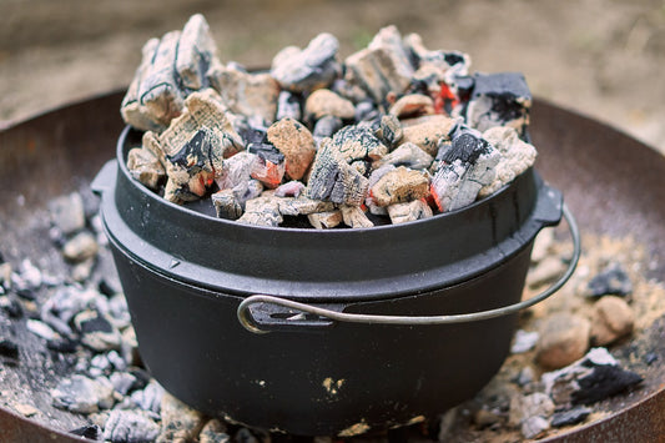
### Is distance camera to the burning charcoal @ (197, 146) smaller than 39 inches? Return JSON.
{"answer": true}

### Find which of the cast iron pot @ (325, 305) and the white ash-covered briquette @ (381, 65) lies farther from the camera. Return JSON.
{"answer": "white ash-covered briquette"}

### the depth at the spot at pixel (470, 261), in inches? Return JSON.
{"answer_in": 26.1}

### i need the depth for the spot at pixel (454, 271)
(Unit: inches) Return JSON.
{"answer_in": 25.7}

